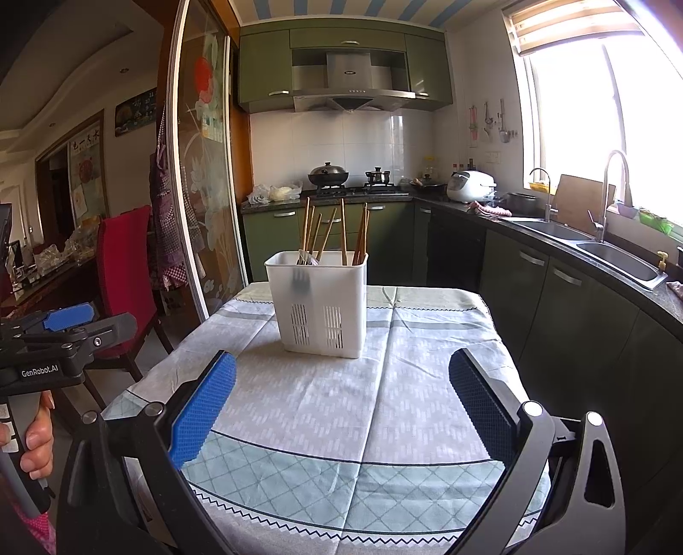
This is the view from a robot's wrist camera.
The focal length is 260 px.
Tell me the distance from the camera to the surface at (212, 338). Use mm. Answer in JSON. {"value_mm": 470}
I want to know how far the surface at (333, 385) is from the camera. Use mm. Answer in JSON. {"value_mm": 354}
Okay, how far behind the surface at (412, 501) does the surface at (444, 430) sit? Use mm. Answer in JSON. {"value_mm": 79}
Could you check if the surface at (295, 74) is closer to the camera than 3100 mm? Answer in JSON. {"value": true}
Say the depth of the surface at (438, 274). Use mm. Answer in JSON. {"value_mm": 1620}
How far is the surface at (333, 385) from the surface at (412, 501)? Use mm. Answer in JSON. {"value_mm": 201}
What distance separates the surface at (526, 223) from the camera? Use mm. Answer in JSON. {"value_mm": 1026}
